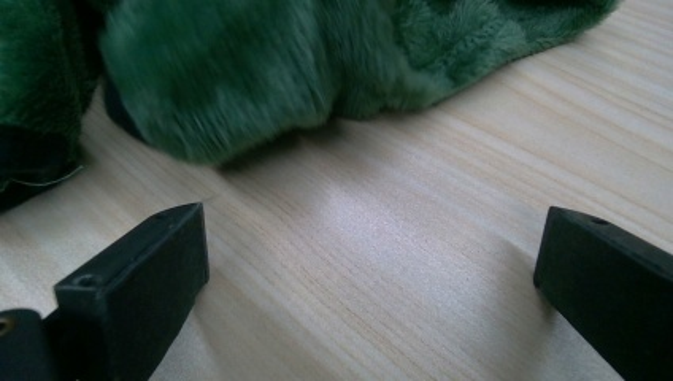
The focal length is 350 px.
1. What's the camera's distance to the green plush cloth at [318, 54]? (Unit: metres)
Roughly 0.087 m
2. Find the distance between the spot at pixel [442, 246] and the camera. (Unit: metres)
Roughly 0.102 m
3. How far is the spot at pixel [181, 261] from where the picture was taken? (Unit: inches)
Roughly 2.8 in
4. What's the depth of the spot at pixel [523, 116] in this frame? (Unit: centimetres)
Roughly 12.4 cm
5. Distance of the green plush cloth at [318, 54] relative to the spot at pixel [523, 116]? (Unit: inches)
Roughly 3.2 in
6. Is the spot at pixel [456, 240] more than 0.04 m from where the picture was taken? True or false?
True
